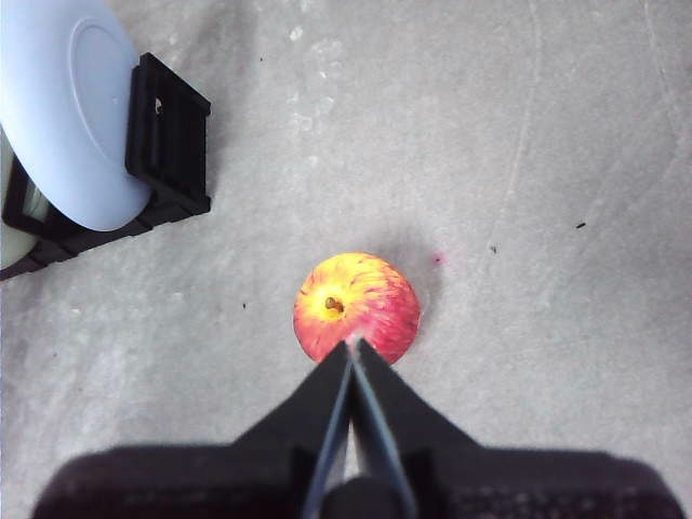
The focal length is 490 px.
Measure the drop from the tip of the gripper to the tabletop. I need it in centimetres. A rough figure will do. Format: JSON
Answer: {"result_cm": 19}
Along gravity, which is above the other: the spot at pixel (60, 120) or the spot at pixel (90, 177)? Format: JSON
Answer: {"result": "spot at pixel (60, 120)"}
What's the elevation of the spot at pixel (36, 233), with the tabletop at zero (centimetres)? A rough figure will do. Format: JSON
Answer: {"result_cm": 4}
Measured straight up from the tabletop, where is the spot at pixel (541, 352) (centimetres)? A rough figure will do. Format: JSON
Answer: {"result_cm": 0}
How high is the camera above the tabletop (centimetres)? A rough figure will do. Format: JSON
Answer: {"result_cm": 31}
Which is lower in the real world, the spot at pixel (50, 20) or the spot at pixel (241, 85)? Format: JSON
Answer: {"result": "spot at pixel (241, 85)"}
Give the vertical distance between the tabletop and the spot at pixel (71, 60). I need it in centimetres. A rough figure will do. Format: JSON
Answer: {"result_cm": 15}
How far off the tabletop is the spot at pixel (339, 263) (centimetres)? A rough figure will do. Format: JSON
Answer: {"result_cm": 6}
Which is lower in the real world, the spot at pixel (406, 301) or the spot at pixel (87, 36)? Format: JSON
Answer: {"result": "spot at pixel (406, 301)"}
